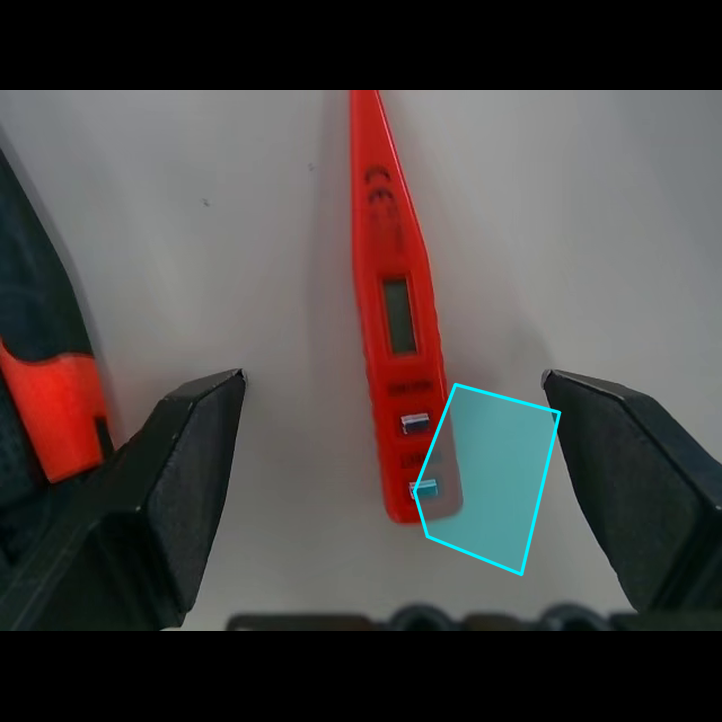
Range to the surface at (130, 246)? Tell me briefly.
0.102 meters from the camera.
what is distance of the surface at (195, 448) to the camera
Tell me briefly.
Roughly 0.073 meters from the viewpoint.
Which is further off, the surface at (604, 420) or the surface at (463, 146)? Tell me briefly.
The surface at (463, 146), by depth.
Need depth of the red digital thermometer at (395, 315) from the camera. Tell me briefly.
The camera is 0.096 meters from the red digital thermometer at (395, 315).
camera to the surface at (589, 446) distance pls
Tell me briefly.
Roughly 0.084 meters.
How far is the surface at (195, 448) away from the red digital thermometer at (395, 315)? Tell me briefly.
The distance is about 0.048 meters.
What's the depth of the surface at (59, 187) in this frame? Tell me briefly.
Roughly 0.101 meters from the viewpoint.
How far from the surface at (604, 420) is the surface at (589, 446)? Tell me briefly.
My estimate is 0.008 meters.
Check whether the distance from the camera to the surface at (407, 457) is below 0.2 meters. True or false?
True
